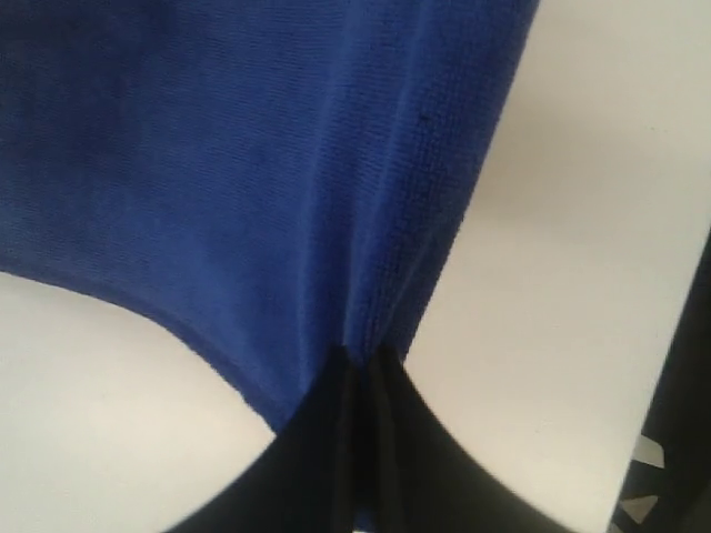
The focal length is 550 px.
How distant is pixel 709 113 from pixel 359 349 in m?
0.220

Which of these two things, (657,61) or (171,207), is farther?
(657,61)

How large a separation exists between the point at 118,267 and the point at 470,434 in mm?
160

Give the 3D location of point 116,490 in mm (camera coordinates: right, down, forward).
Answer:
(-92, 97, 215)

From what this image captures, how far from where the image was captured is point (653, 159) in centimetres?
24.2

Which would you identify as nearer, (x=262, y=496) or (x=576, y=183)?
(x=262, y=496)

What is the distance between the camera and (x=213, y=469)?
0.222 metres

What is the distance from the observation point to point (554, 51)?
23.1 centimetres

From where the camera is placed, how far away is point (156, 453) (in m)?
0.217

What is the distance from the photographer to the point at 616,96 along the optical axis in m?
0.238

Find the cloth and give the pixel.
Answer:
[277,177]

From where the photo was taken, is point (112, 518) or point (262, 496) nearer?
point (262, 496)

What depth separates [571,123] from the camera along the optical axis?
9.26 inches

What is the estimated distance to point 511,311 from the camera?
23.7 centimetres

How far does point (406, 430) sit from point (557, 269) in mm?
177

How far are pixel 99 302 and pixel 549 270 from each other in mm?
184

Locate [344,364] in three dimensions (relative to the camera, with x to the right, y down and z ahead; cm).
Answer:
(-0.2, 2.4, 10.5)

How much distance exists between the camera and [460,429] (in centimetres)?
23.7
